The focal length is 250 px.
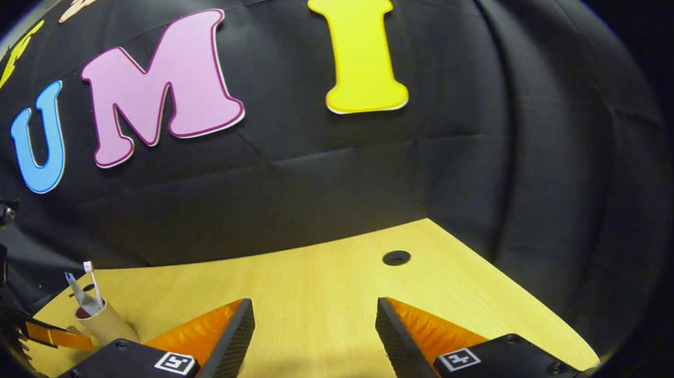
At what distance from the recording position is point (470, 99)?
462 millimetres

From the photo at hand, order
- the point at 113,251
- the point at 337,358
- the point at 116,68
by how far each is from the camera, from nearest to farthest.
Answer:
the point at 337,358
the point at 116,68
the point at 113,251

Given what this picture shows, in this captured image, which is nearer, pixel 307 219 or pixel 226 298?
pixel 226 298

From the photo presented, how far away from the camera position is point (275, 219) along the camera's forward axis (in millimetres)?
496

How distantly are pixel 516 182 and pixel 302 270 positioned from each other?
1.677 ft

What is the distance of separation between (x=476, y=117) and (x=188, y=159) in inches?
24.25

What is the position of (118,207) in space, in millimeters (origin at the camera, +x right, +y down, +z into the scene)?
(-504, 44, 407)

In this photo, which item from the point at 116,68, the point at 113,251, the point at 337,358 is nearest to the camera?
the point at 337,358

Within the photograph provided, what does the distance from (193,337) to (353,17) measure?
1.814 ft

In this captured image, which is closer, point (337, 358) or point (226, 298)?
point (337, 358)

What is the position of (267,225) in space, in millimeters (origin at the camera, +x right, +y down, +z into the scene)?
(-144, 87, 497)

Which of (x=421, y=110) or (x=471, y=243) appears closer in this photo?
(x=421, y=110)

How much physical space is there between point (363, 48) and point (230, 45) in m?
0.246

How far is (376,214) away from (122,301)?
61.5 centimetres

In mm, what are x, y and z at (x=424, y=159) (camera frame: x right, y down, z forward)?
(188, -72, 499)

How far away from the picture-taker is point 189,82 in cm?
35.7

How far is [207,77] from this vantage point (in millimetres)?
363

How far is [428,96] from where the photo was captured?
452mm

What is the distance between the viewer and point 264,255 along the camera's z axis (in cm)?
51.6

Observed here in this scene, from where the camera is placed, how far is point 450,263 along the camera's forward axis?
371 millimetres

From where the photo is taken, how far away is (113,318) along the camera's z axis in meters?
0.217

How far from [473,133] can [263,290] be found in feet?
1.838

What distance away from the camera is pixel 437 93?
453 millimetres
